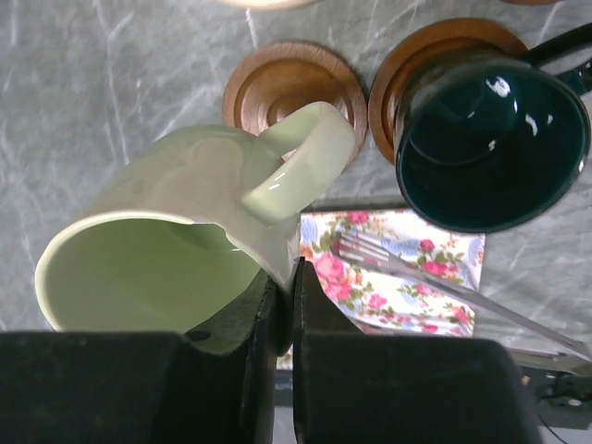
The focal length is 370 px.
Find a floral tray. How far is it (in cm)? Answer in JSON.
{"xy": [383, 304], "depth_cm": 36.8}
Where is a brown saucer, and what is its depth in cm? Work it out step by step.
Position in the image: (282, 78)
Edge pixels: (232, 74), (366, 113)
Size in the image = sqrt((366 - 232)^2 + (113 - 74)^2) = 140 px
True size ≈ 10.0 cm
Depth = focal length * true size / size in the image = 370 * 10.0 / 140 = 26.4 cm
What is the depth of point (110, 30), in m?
0.265
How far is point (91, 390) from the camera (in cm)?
3.1
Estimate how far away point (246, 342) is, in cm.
6.7
